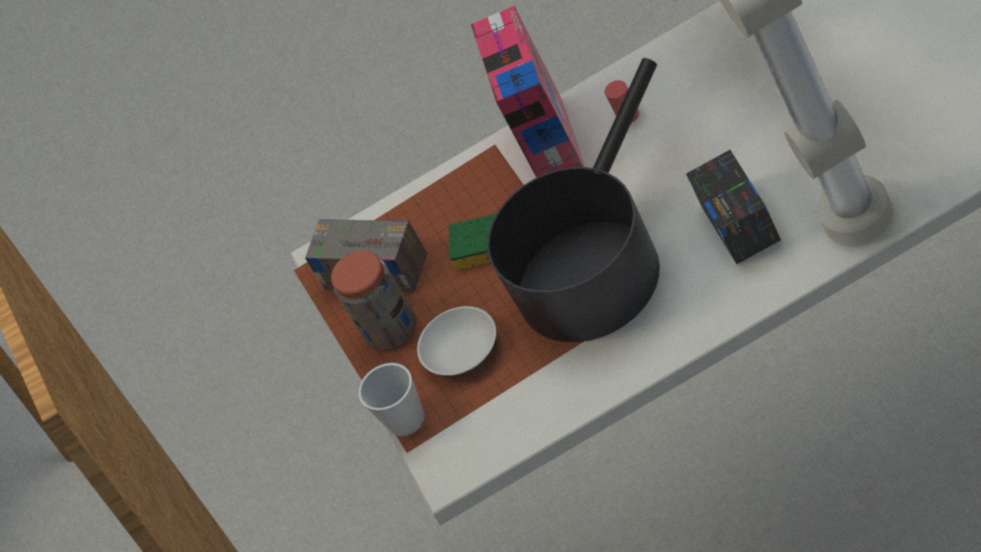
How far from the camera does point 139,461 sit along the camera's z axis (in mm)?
4556

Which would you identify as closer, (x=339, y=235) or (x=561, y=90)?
(x=339, y=235)

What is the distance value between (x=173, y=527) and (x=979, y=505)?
1.27m

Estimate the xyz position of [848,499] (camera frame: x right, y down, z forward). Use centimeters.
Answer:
(53.0, 33.1, 519.4)

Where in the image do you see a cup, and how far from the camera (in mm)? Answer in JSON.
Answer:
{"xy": [392, 399], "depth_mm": 4530}

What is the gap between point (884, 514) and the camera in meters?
5.16

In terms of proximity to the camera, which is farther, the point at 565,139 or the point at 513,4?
the point at 513,4

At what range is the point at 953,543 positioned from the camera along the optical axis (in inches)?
200.17

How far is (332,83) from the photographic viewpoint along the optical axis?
6083 mm

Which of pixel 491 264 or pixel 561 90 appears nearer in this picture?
pixel 491 264

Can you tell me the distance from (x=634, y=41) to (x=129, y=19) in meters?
1.01

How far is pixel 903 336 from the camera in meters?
5.34

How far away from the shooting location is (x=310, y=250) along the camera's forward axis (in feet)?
15.29

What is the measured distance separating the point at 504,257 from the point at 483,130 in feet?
4.46

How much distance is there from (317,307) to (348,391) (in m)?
0.96

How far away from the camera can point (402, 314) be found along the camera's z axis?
457.7cm

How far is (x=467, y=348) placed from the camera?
4.56 meters

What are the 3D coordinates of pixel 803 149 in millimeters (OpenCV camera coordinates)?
(386, -156, 4318)

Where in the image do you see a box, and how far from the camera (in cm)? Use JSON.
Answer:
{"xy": [526, 93], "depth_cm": 453.5}
